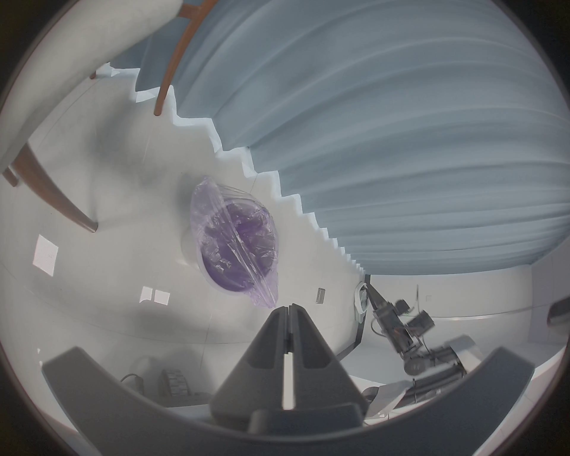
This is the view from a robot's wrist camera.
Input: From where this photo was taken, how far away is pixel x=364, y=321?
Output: 74.4 in
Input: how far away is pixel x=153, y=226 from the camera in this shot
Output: 14.8 in
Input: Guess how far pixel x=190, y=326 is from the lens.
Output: 16.5 in
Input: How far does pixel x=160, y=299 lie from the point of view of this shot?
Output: 14.4 in
